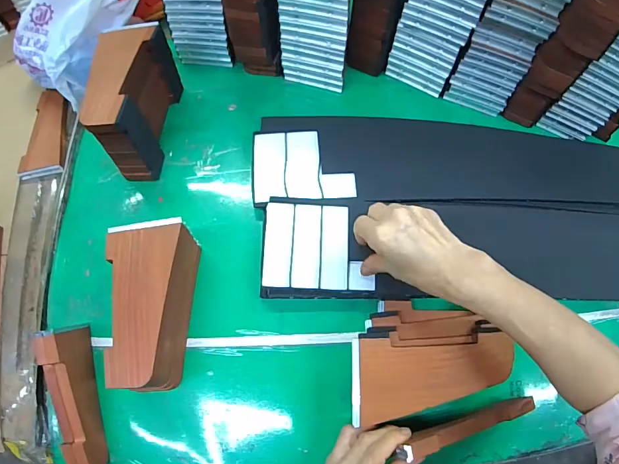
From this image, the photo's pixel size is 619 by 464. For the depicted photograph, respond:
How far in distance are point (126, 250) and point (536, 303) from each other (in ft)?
1.17

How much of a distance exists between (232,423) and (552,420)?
36.1 centimetres

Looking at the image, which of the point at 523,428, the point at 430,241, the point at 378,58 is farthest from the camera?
the point at 378,58

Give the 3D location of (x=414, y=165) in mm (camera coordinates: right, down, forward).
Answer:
(119, -78, 454)

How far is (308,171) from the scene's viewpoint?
0.45 metres

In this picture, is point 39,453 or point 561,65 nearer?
point 39,453

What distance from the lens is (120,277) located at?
34.6cm

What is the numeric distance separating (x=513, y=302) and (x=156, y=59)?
458 mm

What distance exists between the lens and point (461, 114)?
502 mm

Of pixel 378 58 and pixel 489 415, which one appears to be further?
pixel 378 58

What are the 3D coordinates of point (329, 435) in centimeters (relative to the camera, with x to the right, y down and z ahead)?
(2.0, 20.1, 36.8)

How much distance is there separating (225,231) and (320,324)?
0.14 metres

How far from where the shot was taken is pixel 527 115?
480 millimetres

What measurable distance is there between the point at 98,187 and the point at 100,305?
0.16m

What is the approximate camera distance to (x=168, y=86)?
1.605 feet

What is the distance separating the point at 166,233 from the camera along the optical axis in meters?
0.36

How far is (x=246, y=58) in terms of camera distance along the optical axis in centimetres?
50.5

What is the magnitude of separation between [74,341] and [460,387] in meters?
0.39

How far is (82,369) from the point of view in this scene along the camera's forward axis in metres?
0.36

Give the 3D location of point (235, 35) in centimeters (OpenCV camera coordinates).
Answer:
(-9.3, -24.9, 46.4)

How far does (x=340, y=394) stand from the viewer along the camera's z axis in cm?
38.2

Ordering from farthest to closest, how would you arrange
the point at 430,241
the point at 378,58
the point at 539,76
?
1. the point at 378,58
2. the point at 539,76
3. the point at 430,241

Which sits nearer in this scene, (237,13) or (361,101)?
(237,13)
